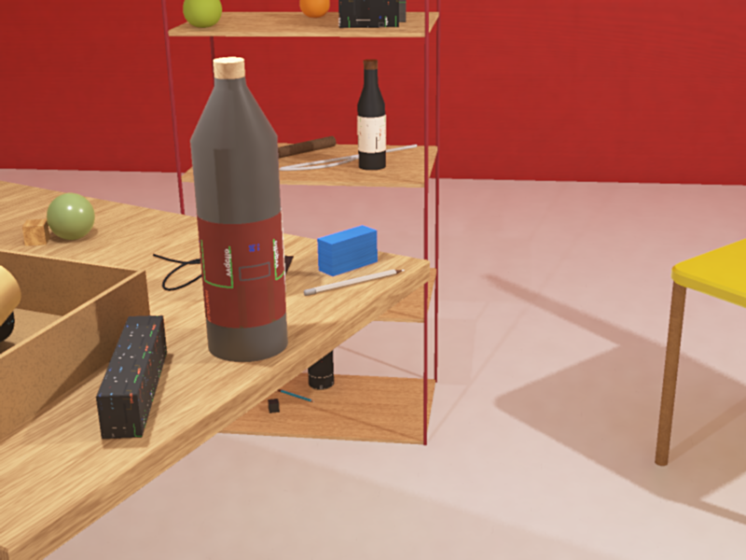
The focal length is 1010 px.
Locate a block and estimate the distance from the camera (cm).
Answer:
(347, 250), 130.4 cm

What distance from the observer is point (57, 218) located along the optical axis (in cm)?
140.9

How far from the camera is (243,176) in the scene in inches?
39.42

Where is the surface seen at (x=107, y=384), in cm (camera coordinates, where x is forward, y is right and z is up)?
(93.7, -24.6, -9.6)

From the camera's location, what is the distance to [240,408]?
40.22 inches

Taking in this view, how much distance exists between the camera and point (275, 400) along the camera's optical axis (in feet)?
8.045

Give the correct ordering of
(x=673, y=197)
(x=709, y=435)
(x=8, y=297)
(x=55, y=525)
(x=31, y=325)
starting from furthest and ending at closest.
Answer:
(x=673, y=197) → (x=709, y=435) → (x=31, y=325) → (x=8, y=297) → (x=55, y=525)

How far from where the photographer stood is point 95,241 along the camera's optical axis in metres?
1.441

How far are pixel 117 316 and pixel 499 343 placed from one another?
183.2 centimetres

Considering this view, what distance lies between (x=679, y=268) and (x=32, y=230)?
4.186ft

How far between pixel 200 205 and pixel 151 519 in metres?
1.211

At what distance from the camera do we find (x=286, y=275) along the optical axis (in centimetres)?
130.5

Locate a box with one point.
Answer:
(131,378)

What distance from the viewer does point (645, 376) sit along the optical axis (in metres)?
2.610

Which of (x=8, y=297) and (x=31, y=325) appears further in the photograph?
(x=31, y=325)

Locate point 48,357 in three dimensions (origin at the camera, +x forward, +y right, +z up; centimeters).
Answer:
(98.7, -31.7, -7.5)

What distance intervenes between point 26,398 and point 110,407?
0.332ft

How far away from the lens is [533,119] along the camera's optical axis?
417.0 centimetres

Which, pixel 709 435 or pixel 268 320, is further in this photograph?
pixel 709 435
